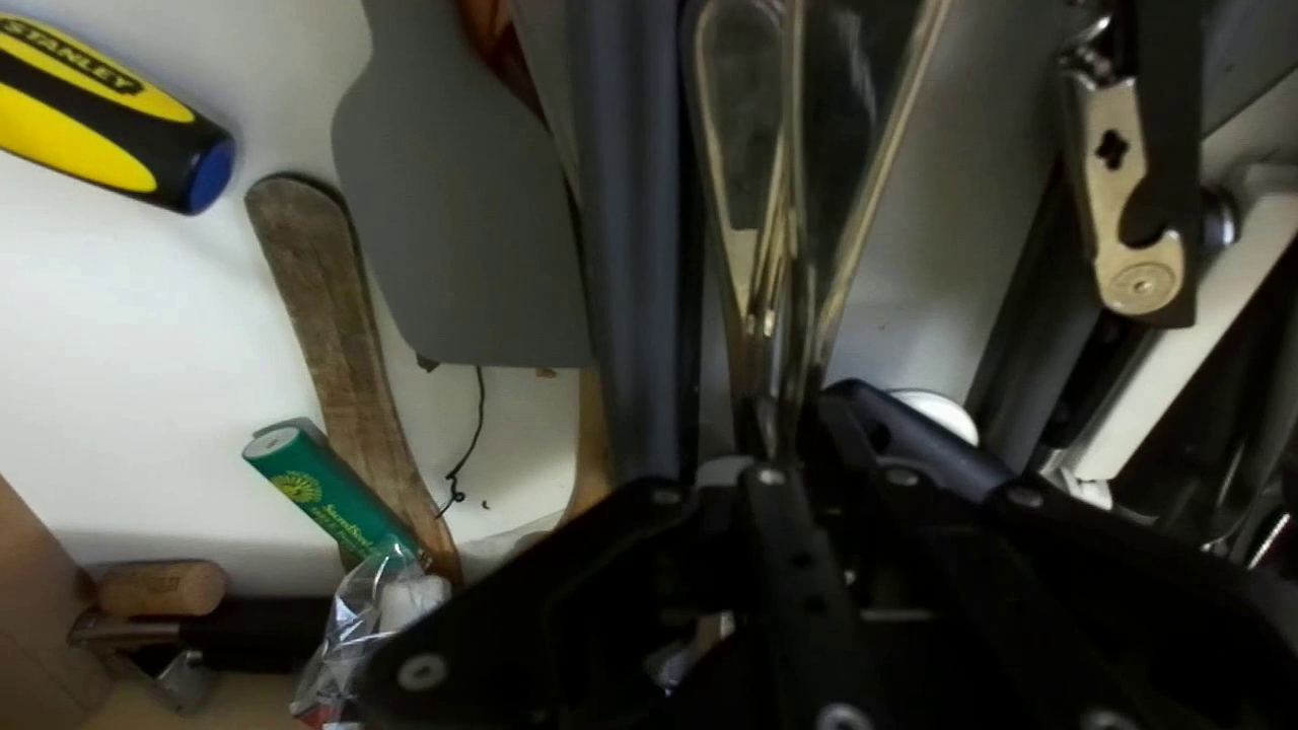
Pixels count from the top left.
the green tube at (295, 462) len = 6 cm.
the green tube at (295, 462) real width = 2 cm.
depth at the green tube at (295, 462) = 25 cm.
